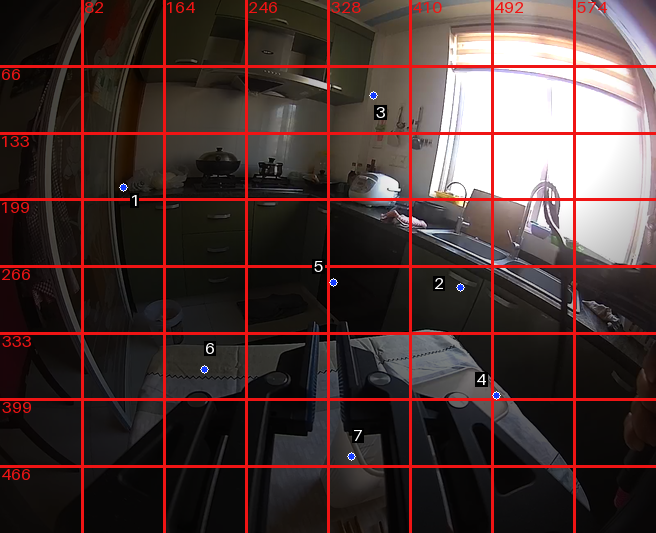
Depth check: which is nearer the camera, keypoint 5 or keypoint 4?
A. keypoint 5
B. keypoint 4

B.

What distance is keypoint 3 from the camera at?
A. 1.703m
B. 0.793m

A.

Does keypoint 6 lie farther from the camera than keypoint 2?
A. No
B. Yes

A.

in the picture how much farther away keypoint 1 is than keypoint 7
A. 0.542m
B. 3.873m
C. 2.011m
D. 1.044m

D.

